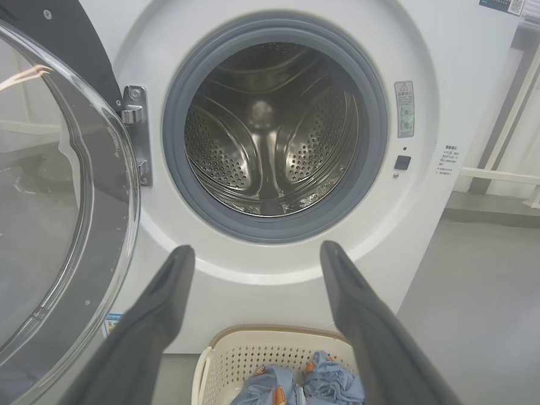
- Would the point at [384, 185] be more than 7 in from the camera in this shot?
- Yes
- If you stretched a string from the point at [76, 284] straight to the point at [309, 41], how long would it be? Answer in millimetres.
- 376 mm
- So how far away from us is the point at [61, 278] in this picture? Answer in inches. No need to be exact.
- 12 in
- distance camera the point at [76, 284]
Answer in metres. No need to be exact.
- 0.30 m
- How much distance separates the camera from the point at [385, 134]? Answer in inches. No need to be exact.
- 17 in
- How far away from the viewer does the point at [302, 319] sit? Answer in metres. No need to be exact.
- 0.57 m
